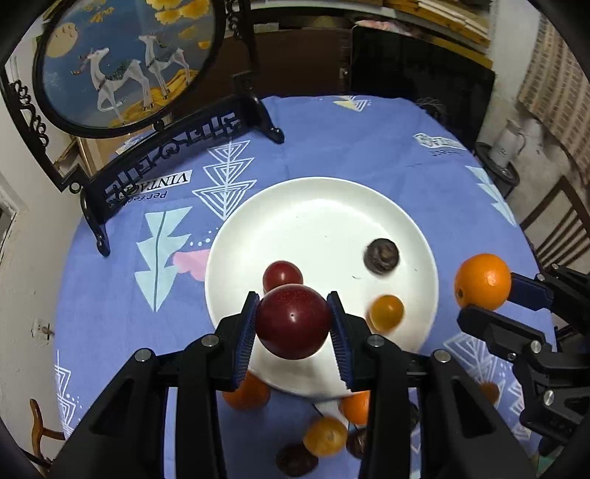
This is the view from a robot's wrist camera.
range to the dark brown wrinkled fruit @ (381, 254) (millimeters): 240
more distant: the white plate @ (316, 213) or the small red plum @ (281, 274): white plate
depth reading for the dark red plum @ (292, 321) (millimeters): 94
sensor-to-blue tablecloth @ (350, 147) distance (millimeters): 381
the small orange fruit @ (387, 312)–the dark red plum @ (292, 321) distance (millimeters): 140
